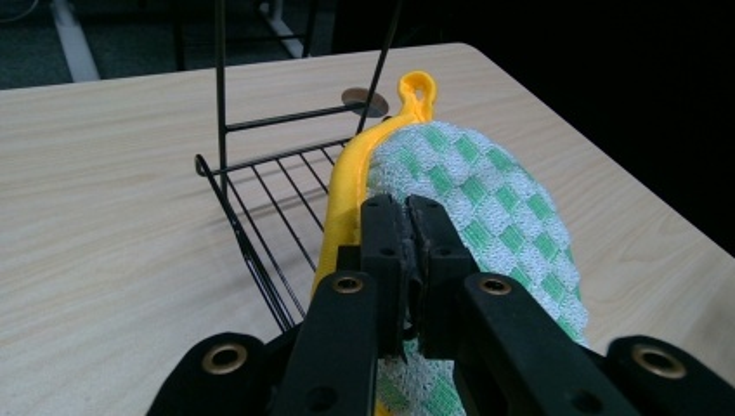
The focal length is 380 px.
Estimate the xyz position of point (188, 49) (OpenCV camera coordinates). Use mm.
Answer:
(-682, -604, 1419)

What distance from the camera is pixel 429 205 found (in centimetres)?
11.1

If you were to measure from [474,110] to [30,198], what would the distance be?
1.302 feet

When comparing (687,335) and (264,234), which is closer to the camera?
(264,234)

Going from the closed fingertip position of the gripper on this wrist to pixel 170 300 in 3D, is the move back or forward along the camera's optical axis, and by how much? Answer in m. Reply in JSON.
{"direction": "forward", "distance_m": 0.099}

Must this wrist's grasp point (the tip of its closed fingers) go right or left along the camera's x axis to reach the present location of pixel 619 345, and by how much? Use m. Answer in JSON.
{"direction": "right", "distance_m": 0.031}

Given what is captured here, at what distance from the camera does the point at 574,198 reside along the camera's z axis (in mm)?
371

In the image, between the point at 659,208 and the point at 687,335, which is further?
the point at 659,208

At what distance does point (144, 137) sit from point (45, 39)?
144.5cm

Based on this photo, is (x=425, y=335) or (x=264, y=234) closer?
(x=425, y=335)

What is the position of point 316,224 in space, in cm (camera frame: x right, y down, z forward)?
(-3.7, 1.2, 27.2)

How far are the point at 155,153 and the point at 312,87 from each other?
16.4cm

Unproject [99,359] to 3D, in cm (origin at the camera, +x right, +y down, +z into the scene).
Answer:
(-13.4, 7.5, 18.6)

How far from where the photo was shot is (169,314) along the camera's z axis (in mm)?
207

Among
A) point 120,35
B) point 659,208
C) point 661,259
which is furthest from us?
point 120,35

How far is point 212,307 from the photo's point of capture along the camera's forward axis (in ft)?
0.71

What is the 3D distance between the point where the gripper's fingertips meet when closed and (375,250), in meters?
0.03

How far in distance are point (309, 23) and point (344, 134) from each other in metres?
1.19

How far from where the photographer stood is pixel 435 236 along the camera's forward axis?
3.46 inches

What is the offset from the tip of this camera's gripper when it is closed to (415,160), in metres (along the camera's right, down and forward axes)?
(0.008, -0.025, 0.025)

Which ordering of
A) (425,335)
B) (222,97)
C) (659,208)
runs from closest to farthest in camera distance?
(425,335)
(222,97)
(659,208)

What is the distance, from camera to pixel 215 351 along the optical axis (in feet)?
0.20

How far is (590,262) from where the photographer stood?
12.60 inches

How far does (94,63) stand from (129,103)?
1230mm

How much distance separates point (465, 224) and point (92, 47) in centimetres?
164.0

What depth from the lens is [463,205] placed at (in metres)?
0.14

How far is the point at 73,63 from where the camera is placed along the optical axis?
3.938ft
